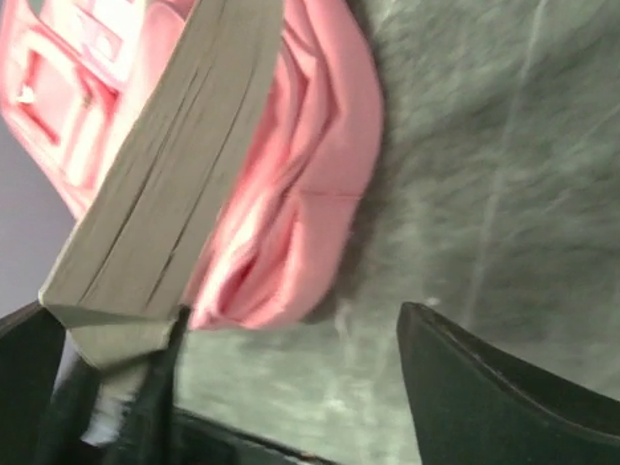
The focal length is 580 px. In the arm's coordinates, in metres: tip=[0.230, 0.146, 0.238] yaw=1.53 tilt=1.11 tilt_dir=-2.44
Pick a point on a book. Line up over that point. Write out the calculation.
Book: pixel (126, 266)
Going straight down, the gripper lands at: (610, 236)
Offset right in the image ~ -0.022 m
Offset up in the image ~ 0.010 m (as if seen from straight overhead; perspective puts the point's pixel below the landing spot)
Image right, in the arm's axes = (cos(yaw), sin(yaw)) = (cos(1.53), sin(1.53)) = (0.041, 0.999)
Image up, in the arm's axes = (-sin(yaw), cos(yaw)) = (-0.999, 0.041)
Move = offset right * image right + offset up * image up = -0.022 * (0.041, 0.999) + 0.010 * (-0.999, 0.041) = (-0.011, -0.022) m
Goal = tip + move = (0.230, 0.146) + (-0.011, -0.022) = (0.219, 0.124) m
Length of the move = sqrt((-0.011)**2 + (-0.022)**2) = 0.025 m
Lined up to begin with (within 0.02 m)? 0.025 >= 0.02, so no
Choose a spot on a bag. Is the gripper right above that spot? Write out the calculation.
Bag: pixel (82, 51)
Going straight down, the gripper lands at: (610, 236)
Offset right in the image ~ -0.404 m
Offset up in the image ~ 0.132 m
Image right, in the arm's axes = (cos(yaw), sin(yaw)) = (cos(1.53), sin(1.53)) = (0.041, 0.999)
Image up, in the arm's axes = (-sin(yaw), cos(yaw)) = (-0.999, 0.041)
Move = offset right * image right + offset up * image up = -0.404 * (0.041, 0.999) + 0.132 * (-0.999, 0.041) = (-0.148, -0.398) m
Goal = tip + move = (0.230, 0.146) + (-0.148, -0.398) = (0.082, -0.252) m
Length of the move = sqrt((-0.148)**2 + (-0.398)**2) = 0.425 m
Lined up (within 0.02 m)? 0.425 >= 0.02, so no
